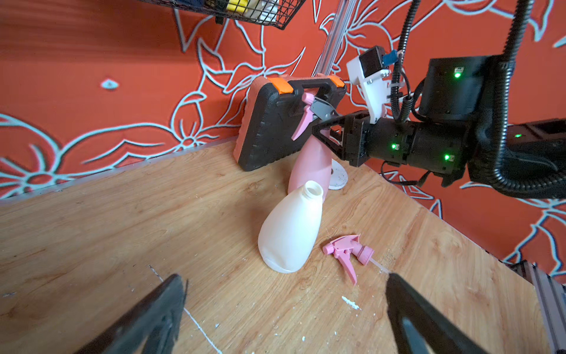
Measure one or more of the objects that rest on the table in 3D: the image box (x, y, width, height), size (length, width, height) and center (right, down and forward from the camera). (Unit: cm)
1. white plastic bottle: [258, 181, 65, 92]; [6.5, 4.9, 14.1]; [0.7, 7.6, 27.5] cm
2. pink spray nozzle: [323, 235, 51, 50]; [8.3, 6.7, 2.7]; [12.1, 12.5, 35.6] cm

